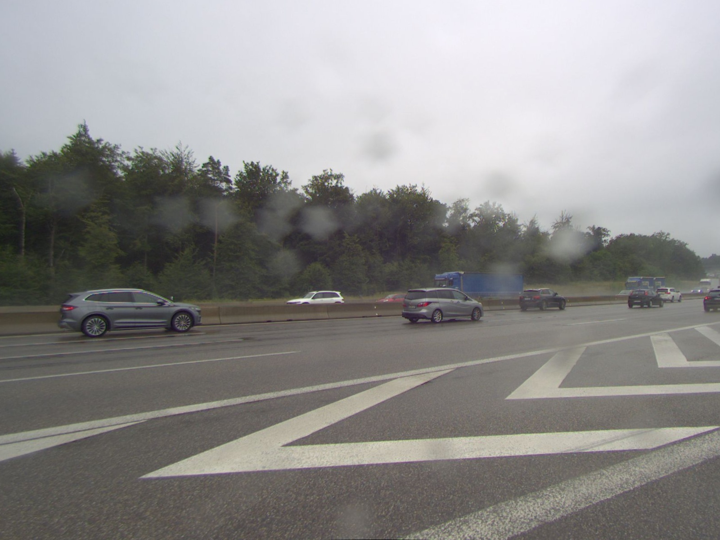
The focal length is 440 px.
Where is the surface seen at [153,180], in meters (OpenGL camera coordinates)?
(-36.26, 15.11, -79.93)

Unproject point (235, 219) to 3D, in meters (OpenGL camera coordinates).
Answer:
(-19.19, 7.45, -69.55)

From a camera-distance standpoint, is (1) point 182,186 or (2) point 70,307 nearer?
(2) point 70,307

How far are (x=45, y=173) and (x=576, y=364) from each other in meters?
90.9

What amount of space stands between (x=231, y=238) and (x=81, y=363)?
183 ft

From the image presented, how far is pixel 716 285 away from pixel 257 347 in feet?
94.8

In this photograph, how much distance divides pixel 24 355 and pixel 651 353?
1356 cm

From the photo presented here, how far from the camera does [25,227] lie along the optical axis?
81.9m

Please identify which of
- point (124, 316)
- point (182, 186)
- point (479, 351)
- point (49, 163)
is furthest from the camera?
point (182, 186)

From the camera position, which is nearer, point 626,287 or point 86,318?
point 86,318

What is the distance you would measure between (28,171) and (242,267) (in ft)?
146

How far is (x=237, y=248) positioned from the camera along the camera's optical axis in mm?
70007

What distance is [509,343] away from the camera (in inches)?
419

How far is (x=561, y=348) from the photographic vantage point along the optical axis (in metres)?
9.64

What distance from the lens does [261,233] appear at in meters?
78.1

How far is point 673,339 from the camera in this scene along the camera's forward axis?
438 inches

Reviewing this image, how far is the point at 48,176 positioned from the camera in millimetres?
74394

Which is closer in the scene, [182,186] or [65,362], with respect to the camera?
[65,362]

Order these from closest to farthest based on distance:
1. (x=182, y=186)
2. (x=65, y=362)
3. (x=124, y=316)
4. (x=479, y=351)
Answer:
(x=479, y=351) < (x=65, y=362) < (x=124, y=316) < (x=182, y=186)

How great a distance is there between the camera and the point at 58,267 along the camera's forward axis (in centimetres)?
6393

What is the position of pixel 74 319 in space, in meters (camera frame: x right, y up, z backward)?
(-9.43, -1.57, -15.15)

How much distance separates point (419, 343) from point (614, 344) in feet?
15.2

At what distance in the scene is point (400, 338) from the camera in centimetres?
1233
